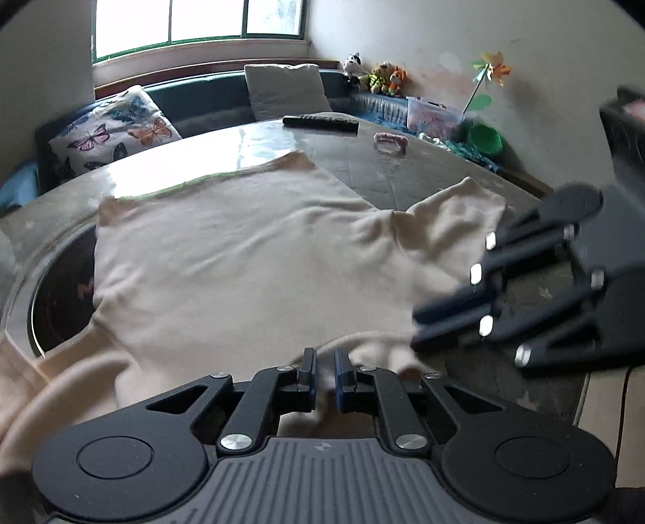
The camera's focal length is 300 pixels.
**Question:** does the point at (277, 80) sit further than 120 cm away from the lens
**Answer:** Yes

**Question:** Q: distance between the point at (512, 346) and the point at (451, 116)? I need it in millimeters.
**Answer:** 1909 mm

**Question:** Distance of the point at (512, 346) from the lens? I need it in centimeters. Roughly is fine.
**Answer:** 12 cm

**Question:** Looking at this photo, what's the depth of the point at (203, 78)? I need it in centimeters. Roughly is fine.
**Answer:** 143 cm

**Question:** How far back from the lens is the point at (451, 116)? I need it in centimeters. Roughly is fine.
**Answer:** 154 cm

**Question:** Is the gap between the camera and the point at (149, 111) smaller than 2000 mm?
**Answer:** Yes

